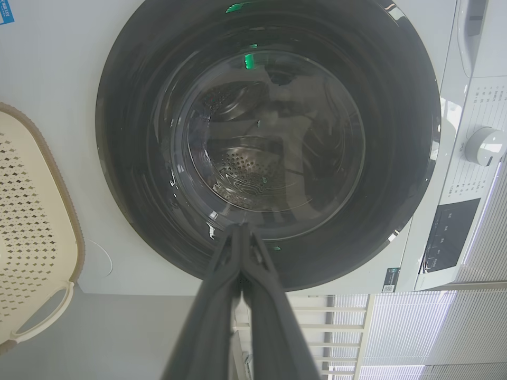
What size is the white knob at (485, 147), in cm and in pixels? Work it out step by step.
Physical span ≈ 5.2 cm
Opposite edges: (480, 164), (492, 127)
Span in the image = √((492 - 480)² + (164 - 127)²) = 39 px
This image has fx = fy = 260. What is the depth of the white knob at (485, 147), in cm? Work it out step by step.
Distance from the camera = focal length · physical span / span in the image = 260 · 5.2 / 39 = 34.7 cm
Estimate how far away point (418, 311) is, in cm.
150.4
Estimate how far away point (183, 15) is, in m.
0.29
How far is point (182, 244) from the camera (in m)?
0.43
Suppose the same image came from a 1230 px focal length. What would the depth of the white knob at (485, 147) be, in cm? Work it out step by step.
Distance from the camera = focal length · physical span / span in the image = 1230 · 5.2 / 39 = 164.0 cm
